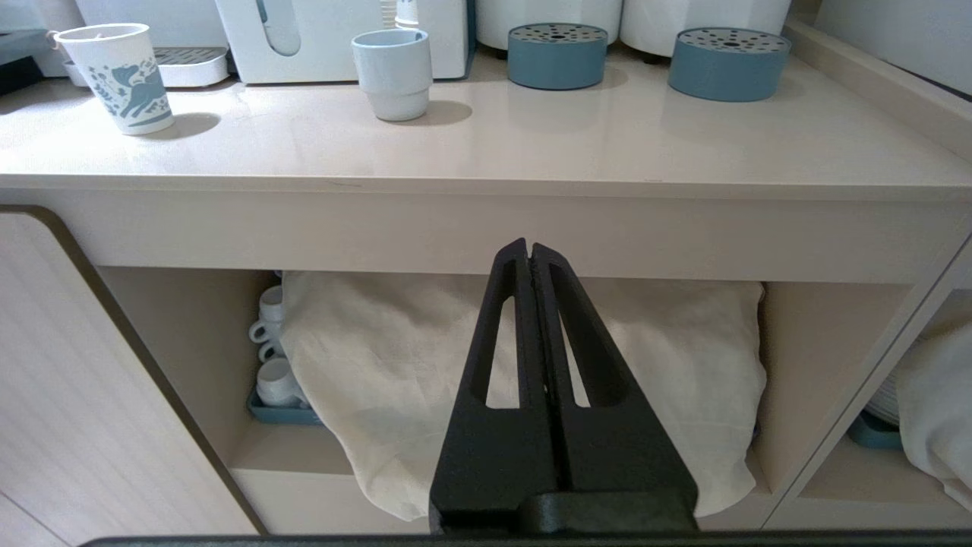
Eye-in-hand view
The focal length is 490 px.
[request] Edge to edge, how wide is the cup seen at [392, 54]?
[reply] About 2.8 in.
[request] Give the depth of the cup seen at [392, 54] relative to the camera.
[reply] About 18.1 in from the camera.
[request] Can you tell how far the white cloth seen at [380, 327] is from the camera?
[reply] That's 28.6 in.
[request] Straight-line distance, the cup seen at [392, 54] to the white cloth seen at [380, 327]?
[reply] 15.5 in or so.
